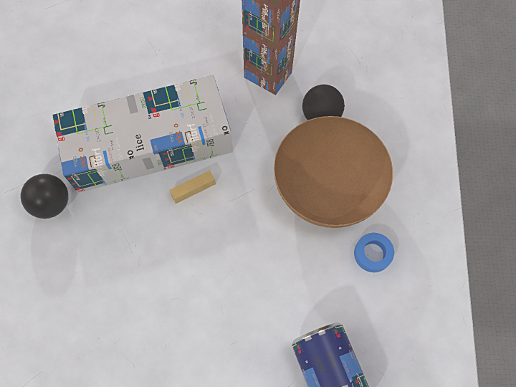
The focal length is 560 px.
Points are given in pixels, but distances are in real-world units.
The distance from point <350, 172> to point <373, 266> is 6.1 inches.
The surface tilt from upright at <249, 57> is 0 degrees.
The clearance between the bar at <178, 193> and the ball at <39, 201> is 5.9 inches.
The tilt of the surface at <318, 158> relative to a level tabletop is 1 degree.
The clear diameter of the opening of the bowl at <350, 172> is 6.7 inches.
